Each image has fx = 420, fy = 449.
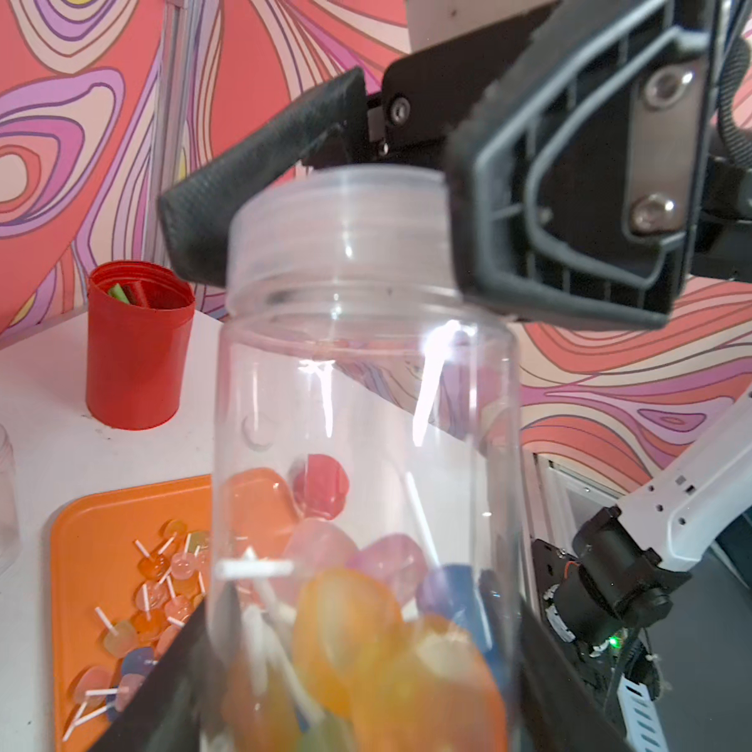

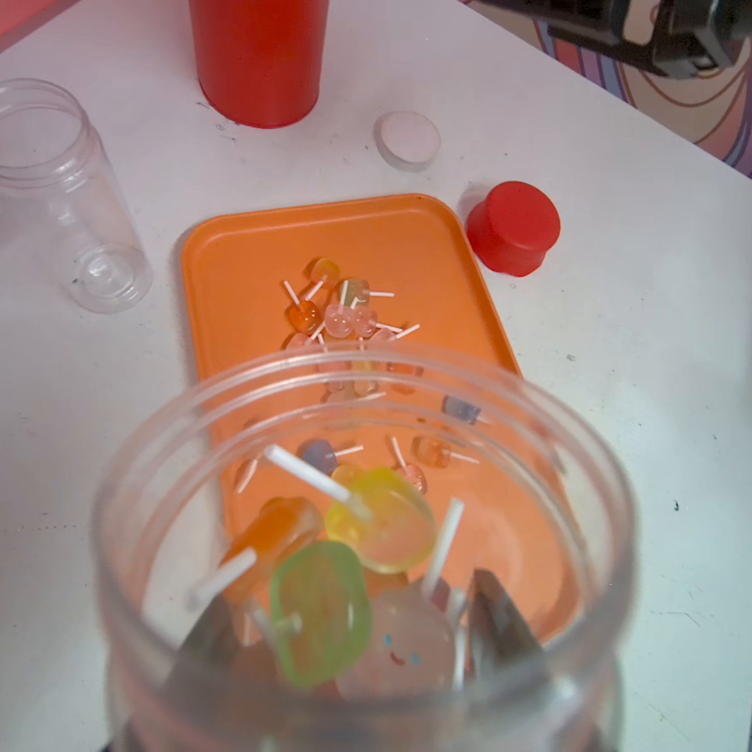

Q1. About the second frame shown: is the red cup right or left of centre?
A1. left

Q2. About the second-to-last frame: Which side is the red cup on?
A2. left

